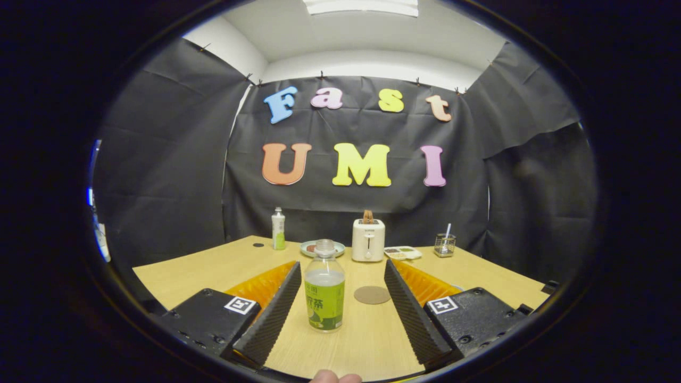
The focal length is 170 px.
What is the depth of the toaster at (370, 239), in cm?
65.3
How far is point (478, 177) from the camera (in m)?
0.93
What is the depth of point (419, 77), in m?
1.03
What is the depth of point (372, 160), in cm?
101.4
